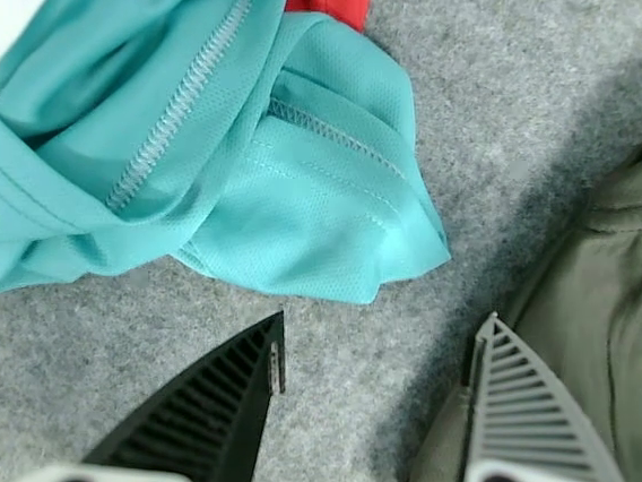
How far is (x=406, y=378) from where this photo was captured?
19.0 cm

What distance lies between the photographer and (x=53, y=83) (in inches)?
5.06

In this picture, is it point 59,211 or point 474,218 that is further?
point 474,218

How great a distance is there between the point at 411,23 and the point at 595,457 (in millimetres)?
144

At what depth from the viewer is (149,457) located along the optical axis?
0.082m

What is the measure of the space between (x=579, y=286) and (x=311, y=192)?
9.3 cm

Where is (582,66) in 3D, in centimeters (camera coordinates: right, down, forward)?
(9.1, -6.1, 18.3)

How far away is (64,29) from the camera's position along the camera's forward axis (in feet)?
0.420

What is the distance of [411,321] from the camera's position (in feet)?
0.615

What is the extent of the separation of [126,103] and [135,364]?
9.5 centimetres

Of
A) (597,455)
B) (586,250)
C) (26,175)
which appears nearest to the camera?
(597,455)

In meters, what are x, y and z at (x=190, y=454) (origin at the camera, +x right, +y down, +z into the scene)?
(-0.022, 0.036, 0.085)

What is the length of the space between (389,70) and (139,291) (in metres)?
0.112

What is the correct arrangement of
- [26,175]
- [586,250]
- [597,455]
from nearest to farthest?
1. [597,455]
2. [26,175]
3. [586,250]

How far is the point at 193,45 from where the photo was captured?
0.136 meters

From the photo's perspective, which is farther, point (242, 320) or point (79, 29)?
point (242, 320)

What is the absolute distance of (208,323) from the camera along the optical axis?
18.2cm

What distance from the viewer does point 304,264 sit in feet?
0.525

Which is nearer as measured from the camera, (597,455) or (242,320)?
(597,455)

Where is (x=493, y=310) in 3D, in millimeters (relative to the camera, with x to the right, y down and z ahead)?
(63, 25, 190)

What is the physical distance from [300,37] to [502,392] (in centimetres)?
10.9

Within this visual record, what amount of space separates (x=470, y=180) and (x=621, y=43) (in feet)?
0.232

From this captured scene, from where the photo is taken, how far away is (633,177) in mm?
168
